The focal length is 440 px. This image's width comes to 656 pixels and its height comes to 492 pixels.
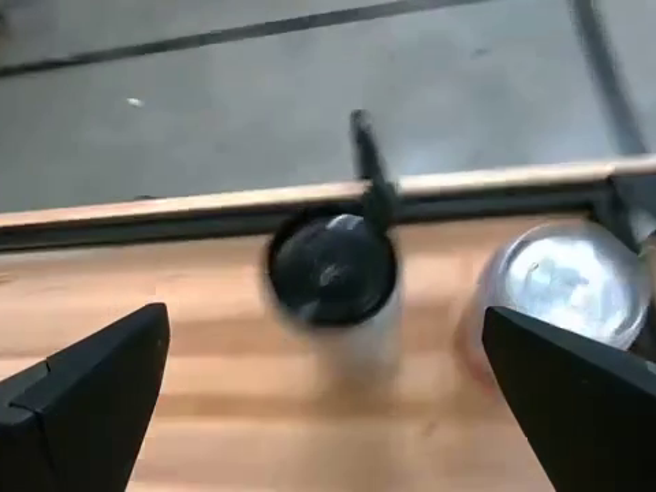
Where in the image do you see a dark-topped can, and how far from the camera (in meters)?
[331, 267], 0.171 meters

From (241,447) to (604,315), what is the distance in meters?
0.229

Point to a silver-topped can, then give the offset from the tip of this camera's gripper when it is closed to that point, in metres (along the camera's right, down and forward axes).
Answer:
(563,280), offset (0.094, -0.004, 0.078)

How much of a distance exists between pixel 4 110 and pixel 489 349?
2.222m

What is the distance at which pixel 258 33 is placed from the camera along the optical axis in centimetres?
170.4

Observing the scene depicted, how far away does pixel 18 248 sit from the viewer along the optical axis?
0.381 m

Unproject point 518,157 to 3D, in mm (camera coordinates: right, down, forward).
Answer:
(551, -257, 1325)

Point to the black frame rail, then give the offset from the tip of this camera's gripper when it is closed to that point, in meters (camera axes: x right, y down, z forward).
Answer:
[123,224], offset (-0.180, -0.037, 0.262)

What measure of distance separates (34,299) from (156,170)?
3.999 ft

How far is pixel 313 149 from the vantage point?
1.435 m

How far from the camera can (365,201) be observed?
335 millimetres

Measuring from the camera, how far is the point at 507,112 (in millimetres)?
1391

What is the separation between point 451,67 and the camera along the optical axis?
1494 millimetres

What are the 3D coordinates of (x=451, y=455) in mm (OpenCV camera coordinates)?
(75, 129, 276)

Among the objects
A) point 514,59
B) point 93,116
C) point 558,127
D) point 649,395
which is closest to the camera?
point 649,395

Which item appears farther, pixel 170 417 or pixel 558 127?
pixel 558 127

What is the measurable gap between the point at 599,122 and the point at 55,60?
2.082 metres

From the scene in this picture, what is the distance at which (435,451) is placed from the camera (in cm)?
27.8

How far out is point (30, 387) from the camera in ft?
0.199

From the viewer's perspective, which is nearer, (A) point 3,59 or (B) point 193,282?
(B) point 193,282
